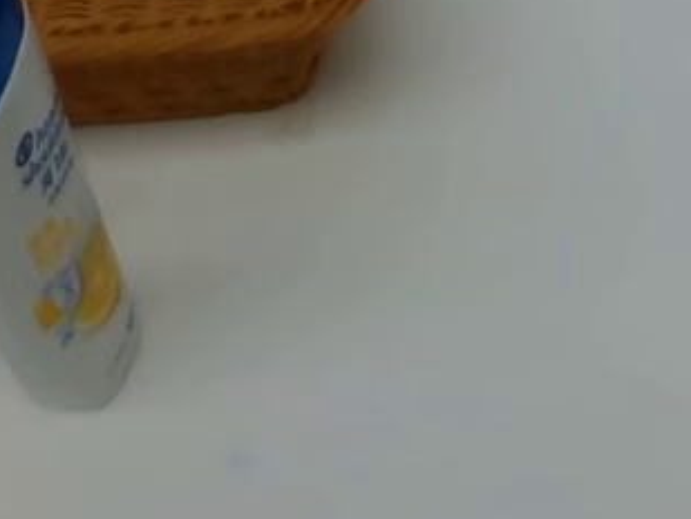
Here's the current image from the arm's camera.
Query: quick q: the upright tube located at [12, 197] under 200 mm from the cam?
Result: no
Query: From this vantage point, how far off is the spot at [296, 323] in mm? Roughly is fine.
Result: 499 mm
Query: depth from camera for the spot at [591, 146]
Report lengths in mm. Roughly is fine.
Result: 547 mm
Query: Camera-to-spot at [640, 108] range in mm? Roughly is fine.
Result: 559 mm
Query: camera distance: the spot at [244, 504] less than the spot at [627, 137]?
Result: yes
